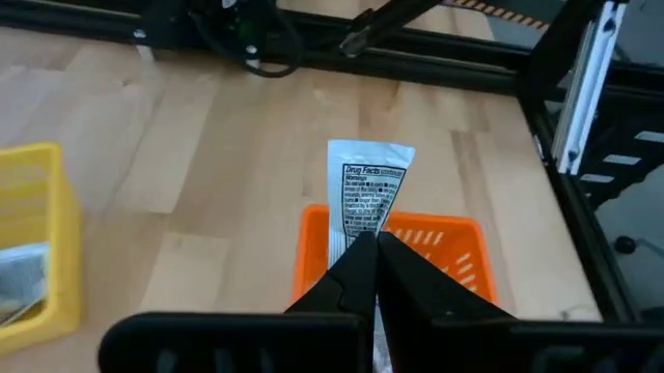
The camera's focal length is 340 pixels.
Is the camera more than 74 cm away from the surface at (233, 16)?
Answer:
no
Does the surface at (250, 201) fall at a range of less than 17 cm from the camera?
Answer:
no
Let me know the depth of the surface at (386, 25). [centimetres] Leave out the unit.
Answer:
31.9
